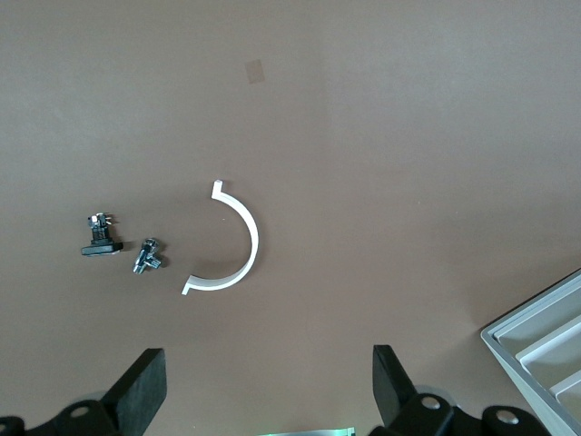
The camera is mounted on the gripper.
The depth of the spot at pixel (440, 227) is 55.6 cm.
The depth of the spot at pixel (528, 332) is 56.3 cm.
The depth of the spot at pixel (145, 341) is 61.1 cm.
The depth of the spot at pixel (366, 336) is 60.7 cm.
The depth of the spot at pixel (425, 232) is 55.8 cm.
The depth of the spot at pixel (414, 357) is 61.8 cm.
